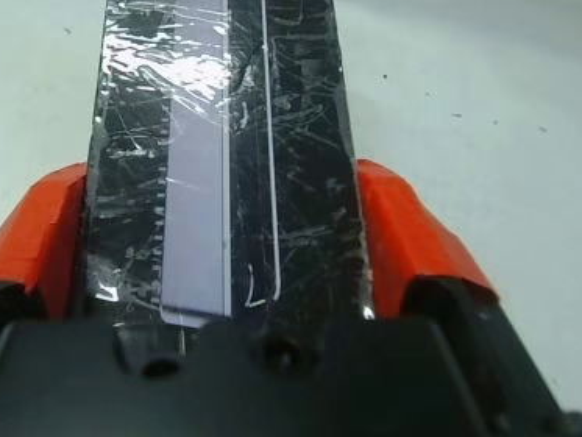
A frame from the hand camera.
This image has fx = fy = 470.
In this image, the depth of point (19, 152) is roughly 12 cm.
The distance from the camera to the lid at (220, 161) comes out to 11 cm.
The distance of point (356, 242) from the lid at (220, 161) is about 4 cm.
